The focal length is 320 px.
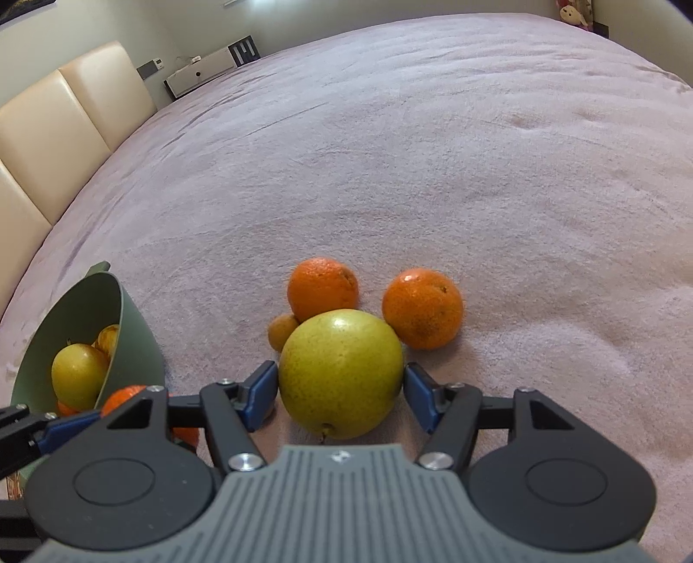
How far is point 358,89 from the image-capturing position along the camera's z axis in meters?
0.481

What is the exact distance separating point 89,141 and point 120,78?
16.33 inches

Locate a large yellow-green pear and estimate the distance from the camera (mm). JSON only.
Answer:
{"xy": [340, 372], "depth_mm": 123}

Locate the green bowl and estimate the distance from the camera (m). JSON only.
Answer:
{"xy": [134, 320], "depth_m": 0.197}

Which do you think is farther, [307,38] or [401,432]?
[307,38]

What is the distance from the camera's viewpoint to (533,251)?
0.639 feet

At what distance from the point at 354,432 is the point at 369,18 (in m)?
2.190

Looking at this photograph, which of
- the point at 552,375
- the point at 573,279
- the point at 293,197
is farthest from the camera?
the point at 293,197

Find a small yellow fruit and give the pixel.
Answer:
(282, 331)

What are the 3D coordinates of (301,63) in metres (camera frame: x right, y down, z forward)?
(-0.119, -0.675, 0.782)

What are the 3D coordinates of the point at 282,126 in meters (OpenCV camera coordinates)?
(-0.096, -0.269, 0.472)

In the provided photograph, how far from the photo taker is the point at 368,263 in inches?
9.36

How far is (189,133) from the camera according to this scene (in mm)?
676

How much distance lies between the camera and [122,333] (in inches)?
6.83

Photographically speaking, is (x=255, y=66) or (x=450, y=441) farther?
(x=255, y=66)

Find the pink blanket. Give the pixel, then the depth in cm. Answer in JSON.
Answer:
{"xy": [433, 151], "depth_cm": 30.0}

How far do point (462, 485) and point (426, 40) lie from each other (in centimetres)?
90.8

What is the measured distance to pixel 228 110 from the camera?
0.681 metres

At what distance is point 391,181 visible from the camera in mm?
289

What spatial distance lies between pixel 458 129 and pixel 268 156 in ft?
0.825

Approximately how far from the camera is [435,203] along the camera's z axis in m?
0.253
